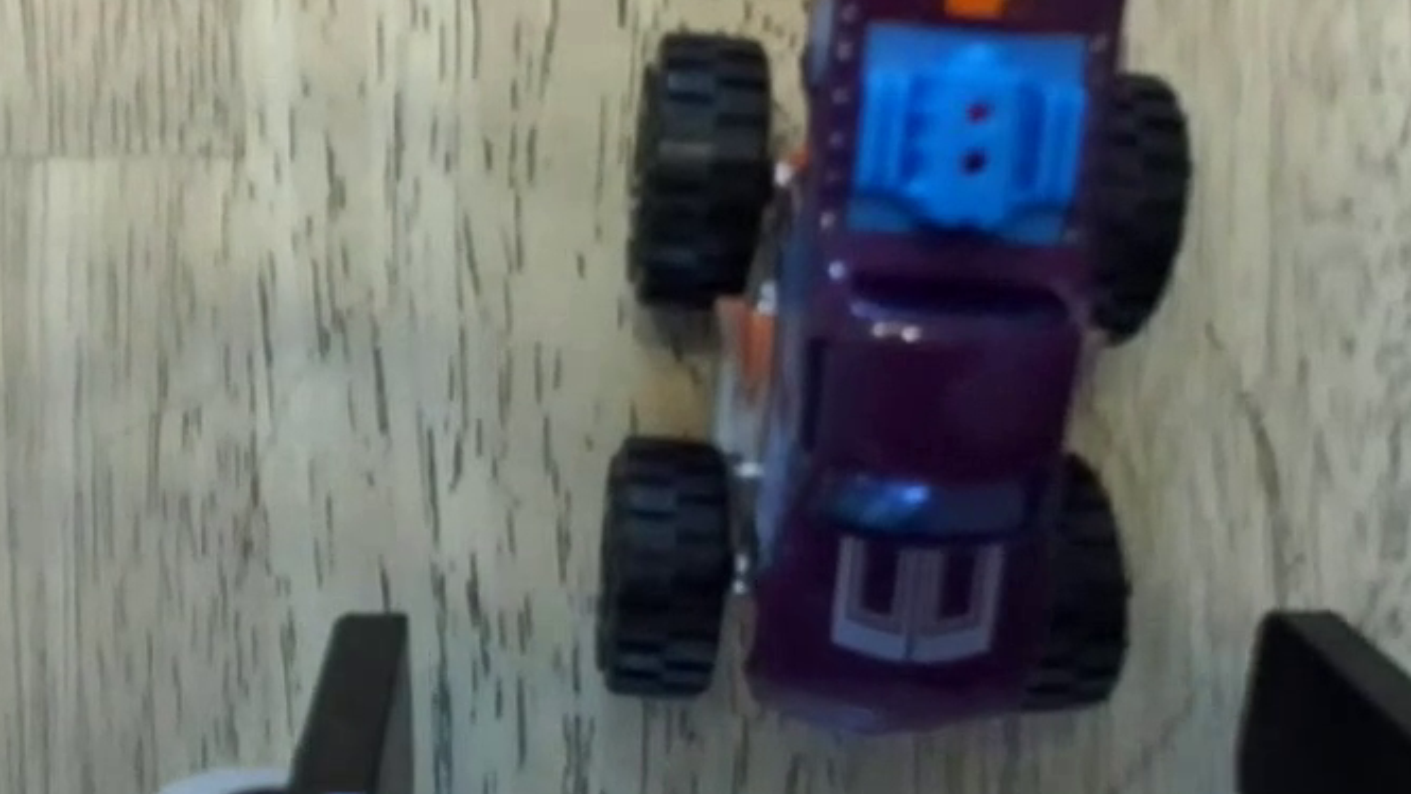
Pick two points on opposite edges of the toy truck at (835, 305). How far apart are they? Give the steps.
Actual span ≈ 4.9 cm
Edge pixels: (632, 289), (1138, 330)
Apparent span = √((1138 - 632)² + (330 - 289)²) = 508 px
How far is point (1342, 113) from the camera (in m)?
0.168
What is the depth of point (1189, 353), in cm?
17.2
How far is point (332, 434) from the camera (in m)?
0.173
